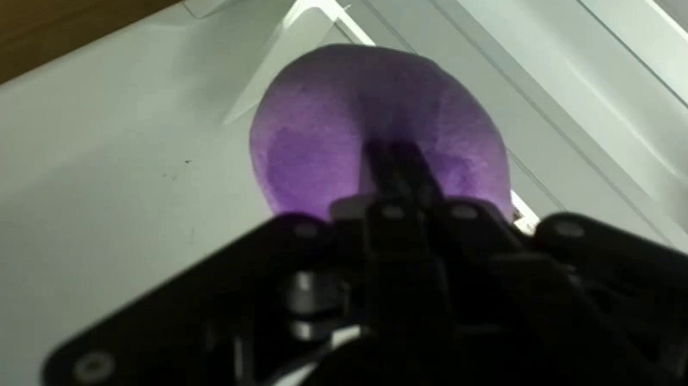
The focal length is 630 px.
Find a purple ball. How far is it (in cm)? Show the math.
Pixel: (358, 94)
Edges: (251, 131), (498, 131)
Span in pixels = 498 - 251 = 247 px
Actual span ~ 6.9 cm
Depth = focal length * actual span / span in pixels = 630 * 6.9 / 247 = 17.6 cm
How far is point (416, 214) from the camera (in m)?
0.127
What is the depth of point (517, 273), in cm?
10.0
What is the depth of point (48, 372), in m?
0.085
